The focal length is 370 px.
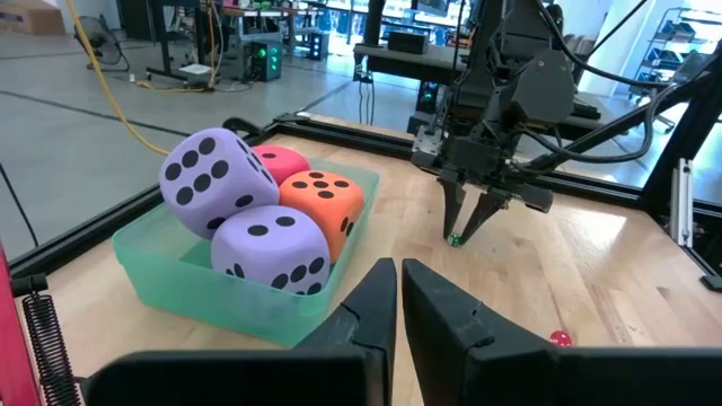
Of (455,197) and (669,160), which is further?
(669,160)

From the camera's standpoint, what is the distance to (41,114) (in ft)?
9.151

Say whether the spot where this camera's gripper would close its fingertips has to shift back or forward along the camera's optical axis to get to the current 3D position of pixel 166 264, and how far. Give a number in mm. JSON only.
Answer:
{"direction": "forward", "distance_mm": 180}

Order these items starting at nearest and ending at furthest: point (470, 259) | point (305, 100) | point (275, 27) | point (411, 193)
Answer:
point (470, 259) < point (411, 193) < point (305, 100) < point (275, 27)

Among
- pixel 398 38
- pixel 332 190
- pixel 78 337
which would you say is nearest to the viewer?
pixel 78 337

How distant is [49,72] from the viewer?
362.4 centimetres

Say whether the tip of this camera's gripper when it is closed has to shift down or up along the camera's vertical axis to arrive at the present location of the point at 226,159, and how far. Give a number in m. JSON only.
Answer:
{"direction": "up", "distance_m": 0.060}

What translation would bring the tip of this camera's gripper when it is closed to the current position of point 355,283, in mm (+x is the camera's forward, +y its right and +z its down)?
(292, -19, 65)

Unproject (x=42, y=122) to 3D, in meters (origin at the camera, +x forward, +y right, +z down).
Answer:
(2.673, -2.382, -0.626)

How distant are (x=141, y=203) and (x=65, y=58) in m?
5.176

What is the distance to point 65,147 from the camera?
2390 millimetres

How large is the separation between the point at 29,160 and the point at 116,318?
2.615m

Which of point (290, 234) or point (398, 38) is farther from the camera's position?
point (398, 38)

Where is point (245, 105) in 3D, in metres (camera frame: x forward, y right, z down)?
(3.553, -1.158, -0.990)

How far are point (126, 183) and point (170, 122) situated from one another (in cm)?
98.9

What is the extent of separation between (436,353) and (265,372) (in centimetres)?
4.8

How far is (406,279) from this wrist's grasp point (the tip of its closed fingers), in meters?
0.013

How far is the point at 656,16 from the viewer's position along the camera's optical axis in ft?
14.201

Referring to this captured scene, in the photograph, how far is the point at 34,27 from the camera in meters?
4.727

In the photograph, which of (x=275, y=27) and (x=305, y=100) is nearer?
(x=305, y=100)

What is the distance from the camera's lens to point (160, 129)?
2807mm

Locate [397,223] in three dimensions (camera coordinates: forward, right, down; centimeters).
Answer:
(51.7, 4.7, 2.4)

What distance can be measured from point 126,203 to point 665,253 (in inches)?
29.81

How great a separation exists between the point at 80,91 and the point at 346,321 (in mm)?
4240

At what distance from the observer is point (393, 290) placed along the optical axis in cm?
8.4

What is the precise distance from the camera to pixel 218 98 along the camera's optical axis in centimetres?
361.9

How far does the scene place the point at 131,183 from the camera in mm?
2116
